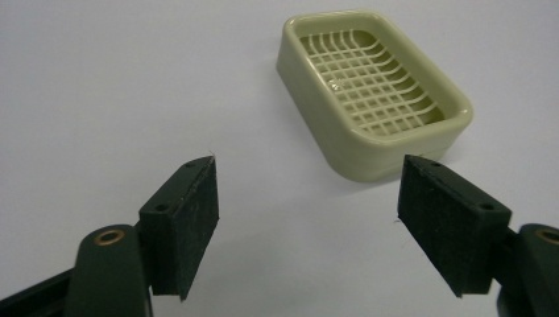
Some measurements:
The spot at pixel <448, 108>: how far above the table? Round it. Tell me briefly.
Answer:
Its height is 0.03 m.
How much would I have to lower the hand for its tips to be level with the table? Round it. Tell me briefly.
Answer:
The tips are 0.04 m up.
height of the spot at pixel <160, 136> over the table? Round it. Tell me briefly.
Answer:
It's 0.00 m up.
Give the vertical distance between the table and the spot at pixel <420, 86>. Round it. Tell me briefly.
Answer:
Its height is 0.02 m.
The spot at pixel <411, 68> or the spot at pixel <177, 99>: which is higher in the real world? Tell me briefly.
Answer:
The spot at pixel <411, 68> is higher.
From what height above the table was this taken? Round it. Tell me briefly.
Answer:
It's 0.14 m up.
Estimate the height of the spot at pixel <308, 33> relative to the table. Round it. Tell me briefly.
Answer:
Its height is 0.02 m.
